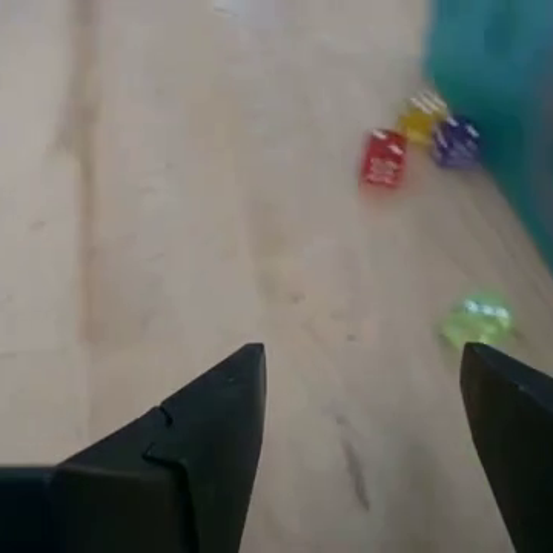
<question>Which way should a virtual pan shift the view, right or left, so that the small translucent yellow die @ (426, 112) drifts toward the edge?</question>
<answer>left</answer>
<question>If this photo were printed as a transparency, would the red die @ (381, 169) appear on the left or right when viewed face-up?</question>
<answer>right</answer>
